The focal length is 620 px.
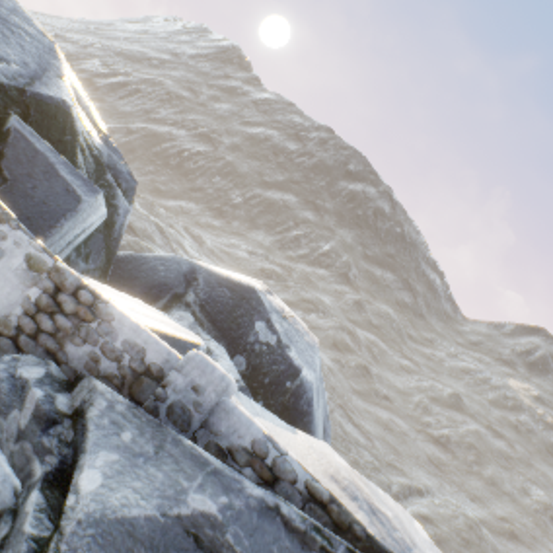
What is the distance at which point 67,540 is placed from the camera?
6.37 metres

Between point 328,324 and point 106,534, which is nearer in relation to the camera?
point 106,534

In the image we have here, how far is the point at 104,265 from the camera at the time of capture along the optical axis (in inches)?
731

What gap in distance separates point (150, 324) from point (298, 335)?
7.29 m

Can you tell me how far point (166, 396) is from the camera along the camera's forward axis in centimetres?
839

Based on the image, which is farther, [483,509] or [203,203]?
[203,203]

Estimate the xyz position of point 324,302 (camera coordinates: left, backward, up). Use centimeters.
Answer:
(-517, -6656, -232)

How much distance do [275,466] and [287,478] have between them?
0.64 ft

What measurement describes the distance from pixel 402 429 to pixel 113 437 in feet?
152

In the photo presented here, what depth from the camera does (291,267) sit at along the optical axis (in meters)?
72.2

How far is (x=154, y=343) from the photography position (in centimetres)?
872

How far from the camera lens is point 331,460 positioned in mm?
14497

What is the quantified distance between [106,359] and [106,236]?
9.95 meters

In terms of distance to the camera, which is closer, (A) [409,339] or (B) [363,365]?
(B) [363,365]

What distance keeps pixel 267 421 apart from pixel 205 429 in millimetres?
5683

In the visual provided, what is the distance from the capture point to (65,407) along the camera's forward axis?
26.7 ft

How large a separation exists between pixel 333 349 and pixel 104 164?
138 feet

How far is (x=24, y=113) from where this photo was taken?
14110 millimetres

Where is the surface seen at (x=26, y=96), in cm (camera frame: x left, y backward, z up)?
(568, -1403, 417)

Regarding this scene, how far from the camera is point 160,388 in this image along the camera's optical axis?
8.45 meters

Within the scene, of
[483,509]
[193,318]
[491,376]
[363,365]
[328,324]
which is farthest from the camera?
[491,376]

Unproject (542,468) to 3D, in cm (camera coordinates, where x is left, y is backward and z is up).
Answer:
(-2619, -6345, -1824)

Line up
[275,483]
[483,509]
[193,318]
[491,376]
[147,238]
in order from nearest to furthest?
1. [275,483]
2. [193,318]
3. [147,238]
4. [483,509]
5. [491,376]
